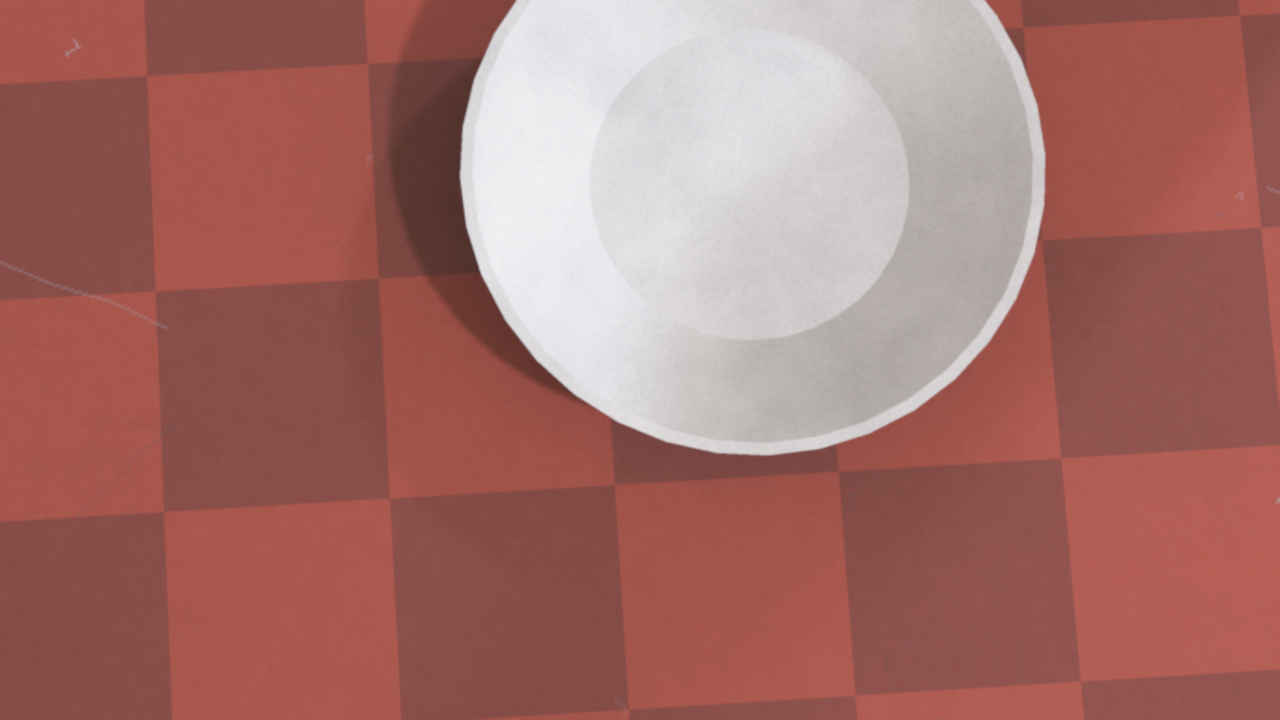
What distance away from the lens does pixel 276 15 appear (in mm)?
870

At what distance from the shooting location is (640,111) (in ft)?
2.832

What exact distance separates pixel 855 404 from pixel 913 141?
0.237 feet

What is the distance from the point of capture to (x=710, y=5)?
0.865m

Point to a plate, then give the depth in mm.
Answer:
(753, 206), 859 mm

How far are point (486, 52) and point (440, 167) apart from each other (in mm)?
34

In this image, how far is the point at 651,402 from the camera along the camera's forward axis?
2.739ft

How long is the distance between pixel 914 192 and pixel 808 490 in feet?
0.261

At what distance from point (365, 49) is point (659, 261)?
9.3cm

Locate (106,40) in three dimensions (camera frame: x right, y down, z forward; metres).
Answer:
(-0.135, -0.081, 0.867)

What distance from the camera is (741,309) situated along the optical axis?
85.4 centimetres

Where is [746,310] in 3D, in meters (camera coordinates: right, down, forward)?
(0.026, -0.012, 0.854)

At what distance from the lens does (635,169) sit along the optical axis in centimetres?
86.0

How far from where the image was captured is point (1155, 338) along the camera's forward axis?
859 mm

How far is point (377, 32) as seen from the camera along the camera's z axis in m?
0.869
